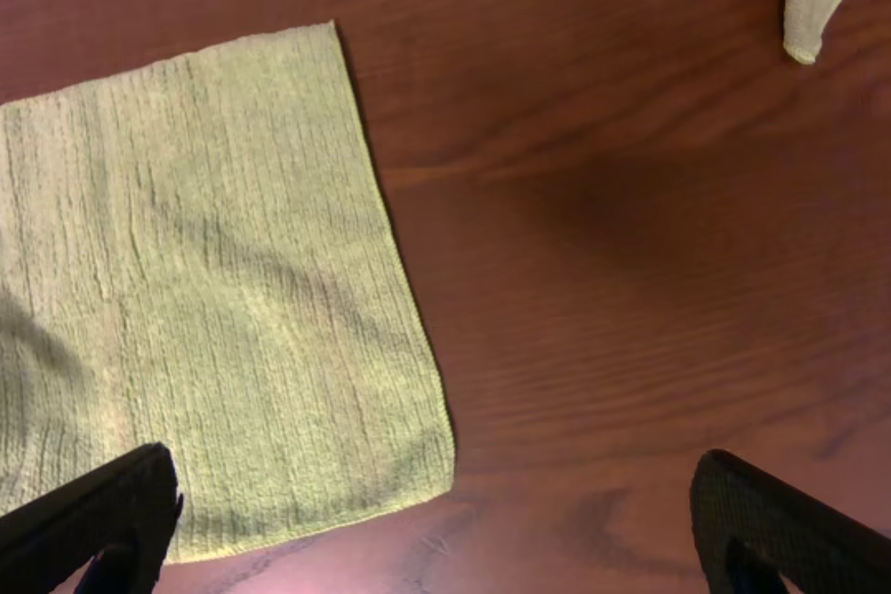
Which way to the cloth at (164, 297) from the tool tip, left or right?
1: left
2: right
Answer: 1
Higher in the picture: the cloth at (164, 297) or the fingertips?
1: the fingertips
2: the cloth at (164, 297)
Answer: 2
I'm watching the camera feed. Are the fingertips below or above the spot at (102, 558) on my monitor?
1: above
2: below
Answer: 1
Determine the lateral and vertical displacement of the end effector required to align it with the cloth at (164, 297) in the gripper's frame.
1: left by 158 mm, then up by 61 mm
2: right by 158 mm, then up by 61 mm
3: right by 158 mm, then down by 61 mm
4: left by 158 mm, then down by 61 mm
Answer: 4
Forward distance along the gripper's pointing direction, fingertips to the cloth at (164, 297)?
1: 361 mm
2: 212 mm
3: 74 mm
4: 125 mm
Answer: 2
